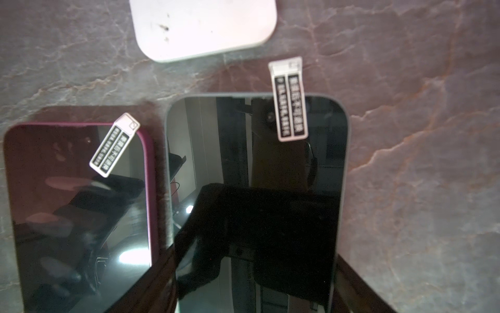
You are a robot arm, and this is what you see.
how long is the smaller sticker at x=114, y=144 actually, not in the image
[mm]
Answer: About 31 mm.
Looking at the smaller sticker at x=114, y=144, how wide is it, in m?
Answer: About 0.011 m.
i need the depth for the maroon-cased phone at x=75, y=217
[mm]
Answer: About 88 mm.
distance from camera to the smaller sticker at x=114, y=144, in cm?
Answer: About 8.4 cm.
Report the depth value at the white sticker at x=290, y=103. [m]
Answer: About 0.080 m.
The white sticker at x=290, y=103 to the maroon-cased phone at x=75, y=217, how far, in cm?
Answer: About 11.8 cm.
